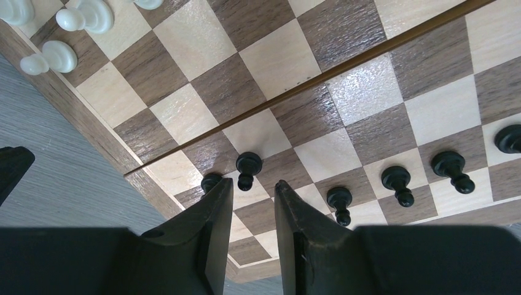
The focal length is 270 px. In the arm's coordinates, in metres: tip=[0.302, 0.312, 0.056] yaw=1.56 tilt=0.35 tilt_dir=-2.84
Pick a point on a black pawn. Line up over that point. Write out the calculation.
Black pawn: pixel (249, 167)
Spot straight below the gripper: (252, 181)
Error right in the image ~ -0.003 m
Error up in the image ~ 0.004 m
Image right, in the arm's axes = (cos(yaw), sin(yaw)) = (cos(1.56), sin(1.56)) = (0.011, 1.000)
Image up, in the arm's axes = (-sin(yaw), cos(yaw)) = (-1.000, 0.011)
Move = error right * image right + error up * image up = -0.003 * (0.011, 1.000) + 0.004 * (-1.000, 0.011) = (-0.004, -0.003) m
Goal = tip + move = (0.302, 0.312) + (-0.004, -0.003) = (0.298, 0.309) m
Distance to move = sqrt((-0.004)**2 + (-0.003)**2) = 0.005 m
Lined up before moving (within 0.02 m)? 0.005 < 0.02, so yes
